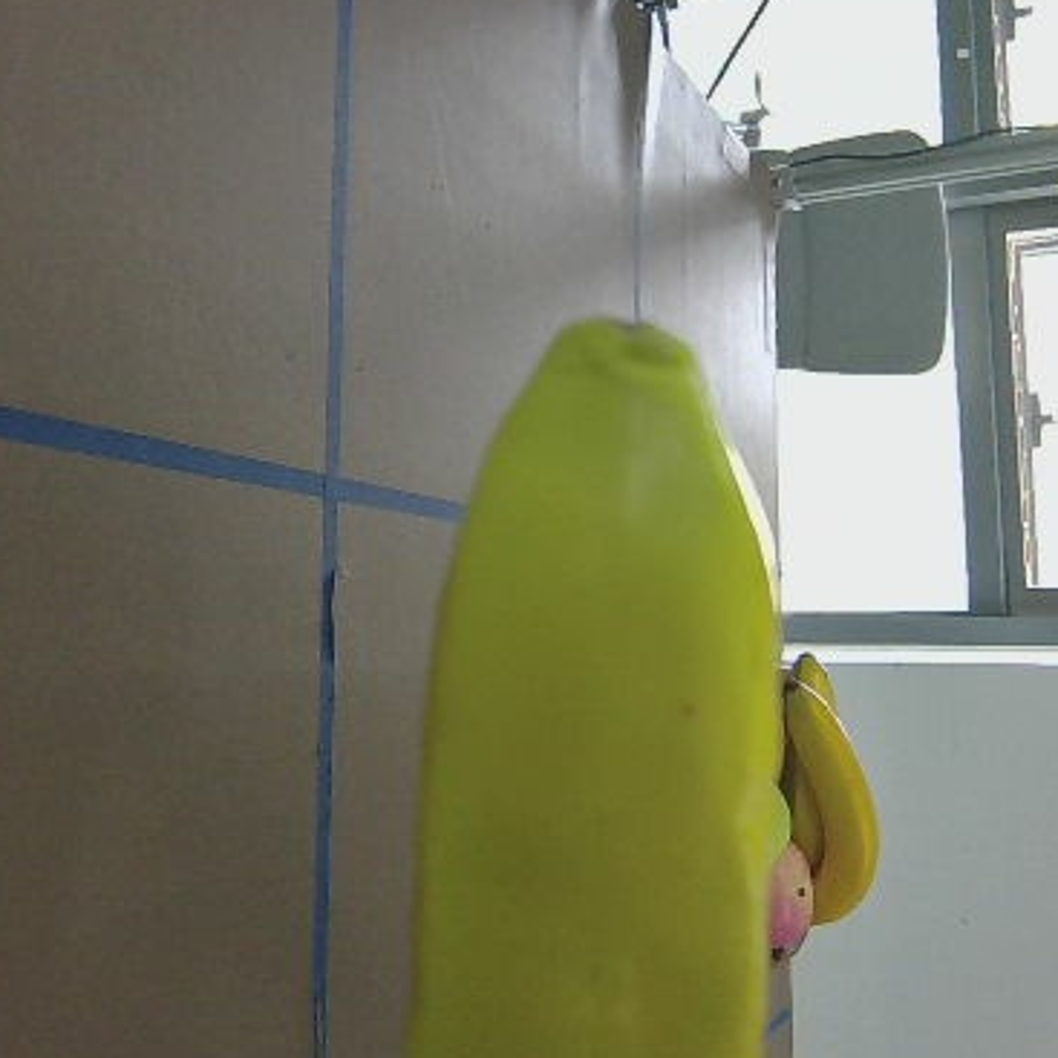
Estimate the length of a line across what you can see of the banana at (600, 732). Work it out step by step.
True size ~ 3.4 cm
Edges: (428, 723), (774, 742)
Size in the image = sqrt((774 - 428)**2 + (742 - 723)**2) = 347 px
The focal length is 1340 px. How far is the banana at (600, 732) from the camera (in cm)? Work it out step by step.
Distance from the camera = focal length * true size / size in the image = 1340 * 3.4 / 347 = 13.1 cm
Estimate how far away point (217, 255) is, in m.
0.52
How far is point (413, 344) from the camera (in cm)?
66.0
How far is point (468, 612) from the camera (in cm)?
13.1
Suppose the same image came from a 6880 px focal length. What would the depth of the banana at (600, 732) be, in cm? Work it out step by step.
Distance from the camera = focal length * true size / size in the image = 6880 * 3.4 / 347 = 67.4 cm
